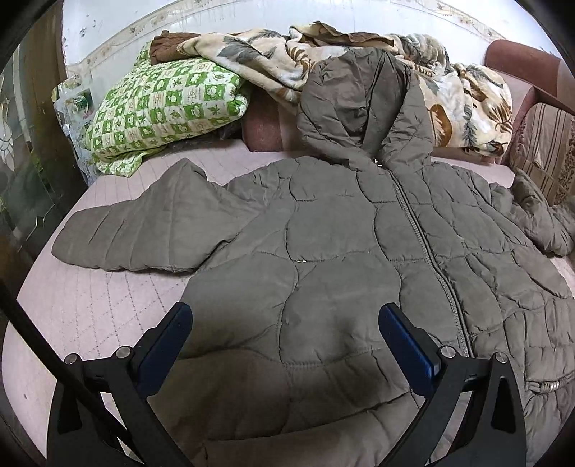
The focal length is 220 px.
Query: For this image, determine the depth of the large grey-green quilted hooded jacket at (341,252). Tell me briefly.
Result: About 21.0 cm from the camera.
